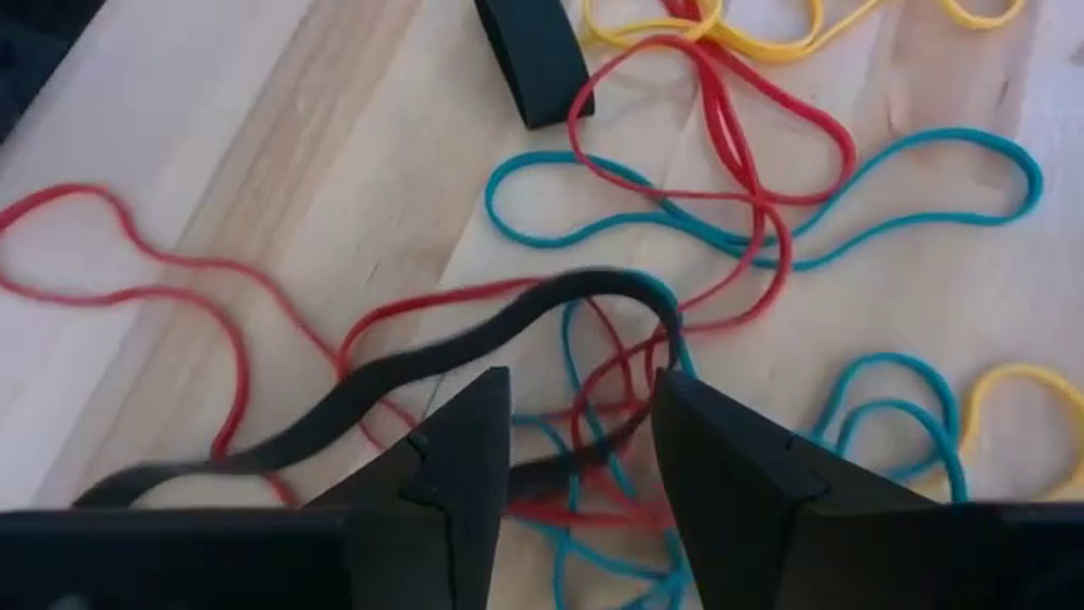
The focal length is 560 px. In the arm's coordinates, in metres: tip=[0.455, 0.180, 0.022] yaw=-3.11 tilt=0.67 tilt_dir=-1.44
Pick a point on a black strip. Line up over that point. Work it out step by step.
Black strip: at (529, 27)
Spot straight below the gripper: (590, 412)
Gap right in the picture ~ -0.013 m
Gap up in the picture ~ 0.099 m
Picture right, in the arm's axes = (cos(yaw), sin(yaw)) = (cos(-3.11), sin(-3.11)) = (-1.000, -0.032)
Picture up, in the arm's axes = (-sin(yaw), cos(yaw)) = (0.032, -1.000)
Move = gap right * picture right + gap up * picture up = -0.013 * (-1.000, -0.032) + 0.099 * (0.032, -1.000) = (0.016, -0.099) m
Goal = tip + move = (0.455, 0.180) + (0.016, -0.099) = (0.471, 0.081) m
Distance to move = sqrt(0.016**2 + (-0.099)**2) = 0.100 m
Already lined up (within 0.02 m)? 0.100 >= 0.02, so no
